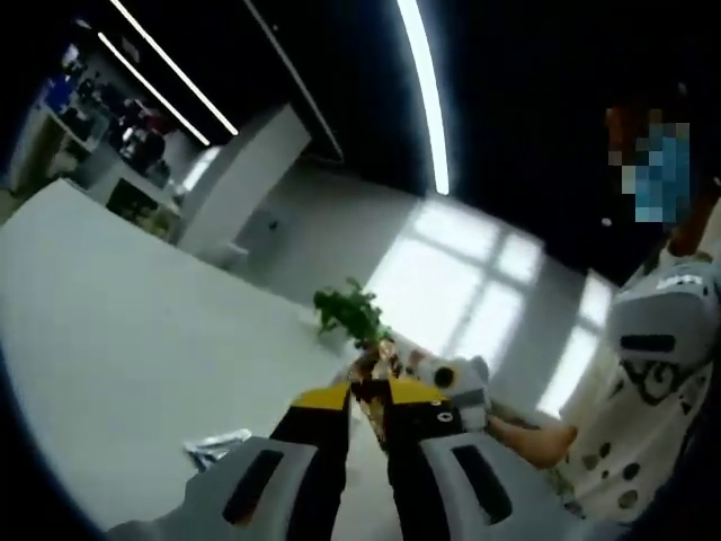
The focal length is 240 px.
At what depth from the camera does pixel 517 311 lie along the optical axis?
2206mm

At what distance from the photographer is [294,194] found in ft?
11.453

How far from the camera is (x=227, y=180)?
7.553 ft

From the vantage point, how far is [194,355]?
13.51 inches

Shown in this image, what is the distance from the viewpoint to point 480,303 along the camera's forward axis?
235.3 cm

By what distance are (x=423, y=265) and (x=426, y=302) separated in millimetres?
430

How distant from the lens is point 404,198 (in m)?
3.018

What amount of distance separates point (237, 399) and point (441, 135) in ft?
7.164

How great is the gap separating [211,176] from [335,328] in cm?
251.0

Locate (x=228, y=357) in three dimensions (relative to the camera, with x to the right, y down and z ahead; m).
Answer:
(-0.295, 0.189, 0.428)

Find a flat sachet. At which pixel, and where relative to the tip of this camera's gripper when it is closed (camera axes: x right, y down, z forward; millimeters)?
[213, 448], offset (-183, 167, 61)

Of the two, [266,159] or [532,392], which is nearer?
[532,392]

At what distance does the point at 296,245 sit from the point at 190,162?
137.96 inches

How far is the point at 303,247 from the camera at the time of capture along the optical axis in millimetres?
3123

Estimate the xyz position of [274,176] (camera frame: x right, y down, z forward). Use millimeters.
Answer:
(-1212, -1236, 2844)

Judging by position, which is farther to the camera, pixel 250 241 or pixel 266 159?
pixel 250 241

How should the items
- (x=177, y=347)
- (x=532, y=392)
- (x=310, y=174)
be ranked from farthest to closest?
(x=310, y=174) > (x=532, y=392) > (x=177, y=347)

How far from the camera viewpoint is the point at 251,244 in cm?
336.7
